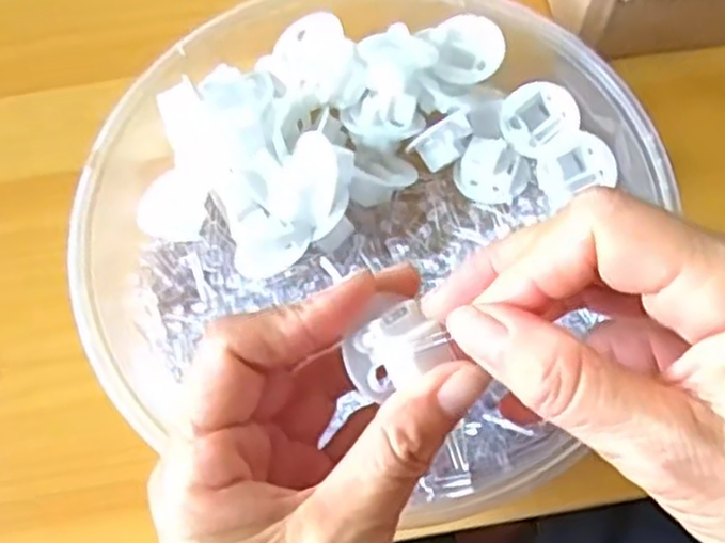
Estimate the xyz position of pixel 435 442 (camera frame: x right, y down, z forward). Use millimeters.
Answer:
(20, 46, 220)

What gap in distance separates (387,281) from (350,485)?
0.061 m

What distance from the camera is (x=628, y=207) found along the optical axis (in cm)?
19.1

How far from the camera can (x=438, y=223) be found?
1.141ft

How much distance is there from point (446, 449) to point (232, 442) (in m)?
0.105

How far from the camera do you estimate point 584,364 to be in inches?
7.50

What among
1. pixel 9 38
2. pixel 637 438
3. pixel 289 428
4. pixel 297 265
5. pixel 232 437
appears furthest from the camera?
pixel 9 38

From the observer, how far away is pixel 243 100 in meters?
0.339

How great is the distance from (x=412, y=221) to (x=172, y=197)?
4.02 inches

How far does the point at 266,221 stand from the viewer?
33.3 cm

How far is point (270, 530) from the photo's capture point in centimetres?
21.1

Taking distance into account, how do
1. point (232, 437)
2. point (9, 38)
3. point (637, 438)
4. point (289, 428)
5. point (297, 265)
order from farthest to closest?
point (9, 38)
point (297, 265)
point (289, 428)
point (232, 437)
point (637, 438)

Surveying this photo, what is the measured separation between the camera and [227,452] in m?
0.217

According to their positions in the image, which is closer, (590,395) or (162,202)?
(590,395)

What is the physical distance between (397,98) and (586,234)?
0.554ft

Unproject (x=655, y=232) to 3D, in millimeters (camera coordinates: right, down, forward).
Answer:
(68, -9, 188)

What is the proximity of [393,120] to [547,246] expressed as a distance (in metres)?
0.163

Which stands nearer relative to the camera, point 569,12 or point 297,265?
point 297,265

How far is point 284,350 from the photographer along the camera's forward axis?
0.222 meters

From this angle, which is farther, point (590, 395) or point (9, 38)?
point (9, 38)

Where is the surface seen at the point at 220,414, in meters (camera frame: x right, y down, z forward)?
(-0.038, 0.038, 0.217)

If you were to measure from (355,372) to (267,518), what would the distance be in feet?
0.152

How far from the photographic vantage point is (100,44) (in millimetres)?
434
